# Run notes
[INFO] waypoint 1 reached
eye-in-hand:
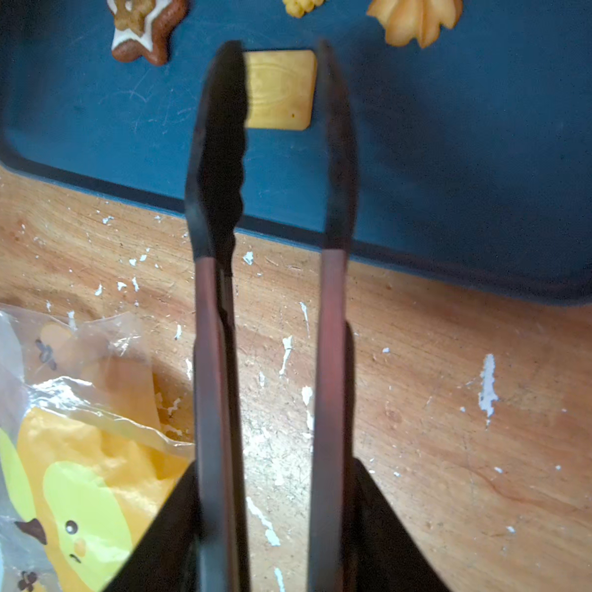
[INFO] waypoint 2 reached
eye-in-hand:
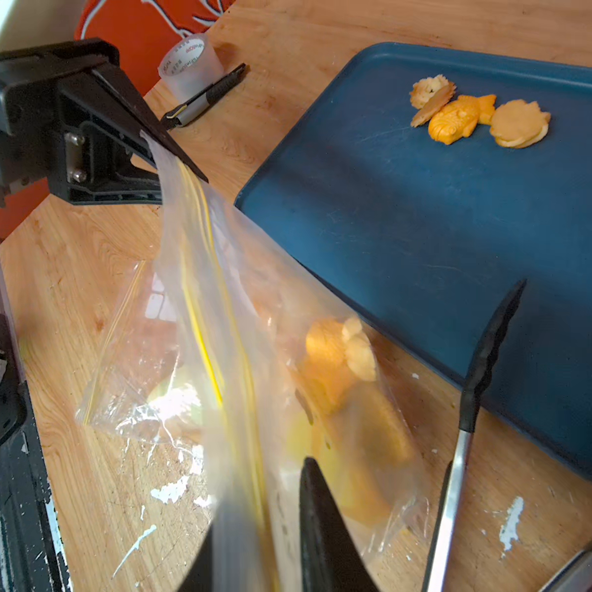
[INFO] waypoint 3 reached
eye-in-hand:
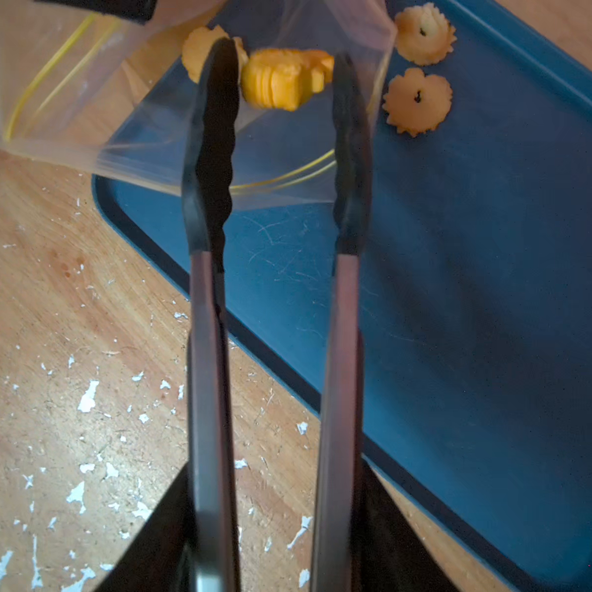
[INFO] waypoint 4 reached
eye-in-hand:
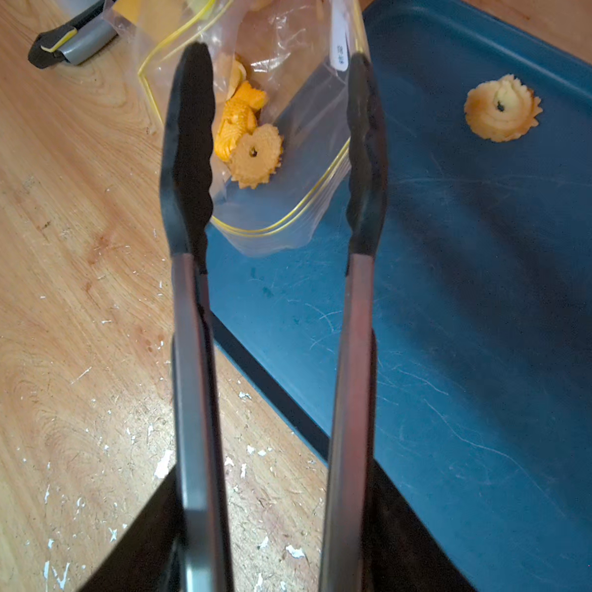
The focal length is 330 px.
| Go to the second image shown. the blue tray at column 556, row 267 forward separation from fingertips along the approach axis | 0.155 m. |
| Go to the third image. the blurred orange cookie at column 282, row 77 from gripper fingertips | 0.124 m. |
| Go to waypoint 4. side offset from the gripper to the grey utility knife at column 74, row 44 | Left: 0.181 m. |
